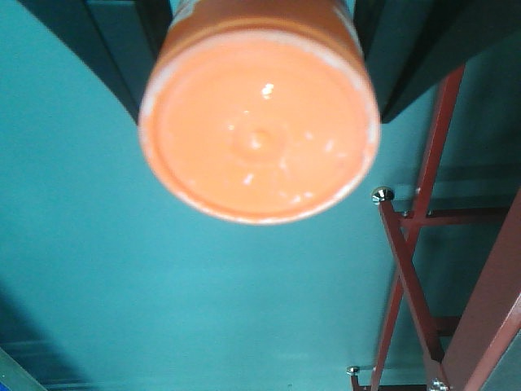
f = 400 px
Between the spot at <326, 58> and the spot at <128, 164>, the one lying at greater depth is the spot at <128, 164>.
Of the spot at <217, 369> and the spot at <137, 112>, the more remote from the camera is the spot at <217, 369>.
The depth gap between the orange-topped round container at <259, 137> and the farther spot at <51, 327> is one hundred ninety-three centimetres.
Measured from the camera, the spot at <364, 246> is one hundred sixty-seven centimetres away.
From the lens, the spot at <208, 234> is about one hundred sixty centimetres away.
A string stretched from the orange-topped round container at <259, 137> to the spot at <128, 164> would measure one hundred thirty-four centimetres.
